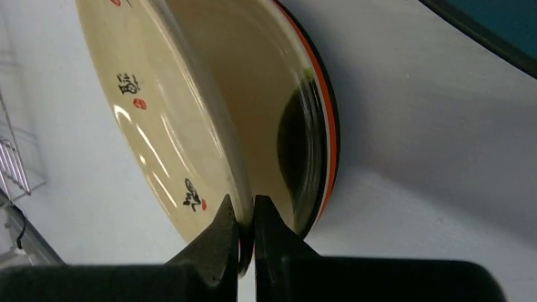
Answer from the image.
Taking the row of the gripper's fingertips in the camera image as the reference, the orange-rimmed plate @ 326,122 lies above it.
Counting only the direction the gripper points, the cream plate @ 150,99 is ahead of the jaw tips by 67 millimetres.
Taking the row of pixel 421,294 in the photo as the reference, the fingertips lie above it.
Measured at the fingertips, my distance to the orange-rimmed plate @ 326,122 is 47 millimetres.
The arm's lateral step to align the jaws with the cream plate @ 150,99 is 51 millimetres to the left.
